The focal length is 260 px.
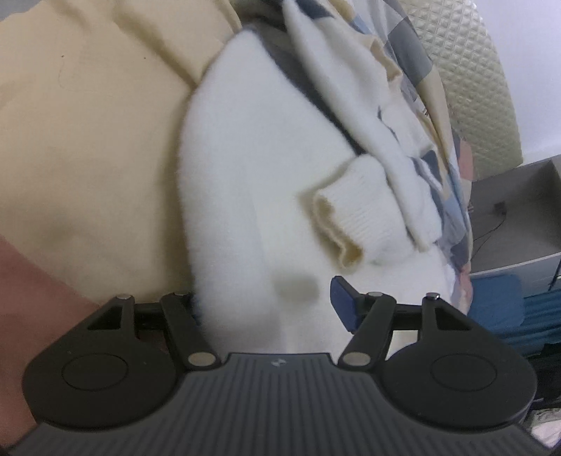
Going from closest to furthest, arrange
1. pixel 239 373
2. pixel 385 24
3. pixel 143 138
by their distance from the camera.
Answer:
pixel 239 373 < pixel 143 138 < pixel 385 24

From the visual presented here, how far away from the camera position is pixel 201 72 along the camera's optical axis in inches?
6.23

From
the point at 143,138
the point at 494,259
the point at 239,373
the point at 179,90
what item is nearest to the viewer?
the point at 239,373

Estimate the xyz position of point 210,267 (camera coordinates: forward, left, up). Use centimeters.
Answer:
(12.1, 3.3, -2.2)

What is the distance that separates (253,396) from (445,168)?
2.962 ft

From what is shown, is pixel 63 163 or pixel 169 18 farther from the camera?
pixel 169 18

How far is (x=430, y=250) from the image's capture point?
1.206 ft

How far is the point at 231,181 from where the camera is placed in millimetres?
144

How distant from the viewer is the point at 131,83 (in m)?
0.127

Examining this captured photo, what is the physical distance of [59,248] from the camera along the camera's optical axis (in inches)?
3.45

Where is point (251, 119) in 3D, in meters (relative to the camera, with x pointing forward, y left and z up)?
(0.173, 0.020, 0.070)

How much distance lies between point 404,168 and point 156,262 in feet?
0.905

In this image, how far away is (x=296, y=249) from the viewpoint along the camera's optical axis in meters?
0.175

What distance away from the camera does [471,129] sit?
103.3cm

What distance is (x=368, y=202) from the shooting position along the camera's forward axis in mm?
220

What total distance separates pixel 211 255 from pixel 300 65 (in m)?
0.227

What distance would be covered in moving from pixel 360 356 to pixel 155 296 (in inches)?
4.11

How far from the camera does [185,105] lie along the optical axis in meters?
0.154

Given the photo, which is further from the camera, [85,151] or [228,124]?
[228,124]

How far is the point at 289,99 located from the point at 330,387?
0.214 meters

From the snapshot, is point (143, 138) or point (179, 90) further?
point (179, 90)

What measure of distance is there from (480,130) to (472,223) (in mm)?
796

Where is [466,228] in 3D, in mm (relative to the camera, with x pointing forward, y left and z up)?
(849, -735, -34)
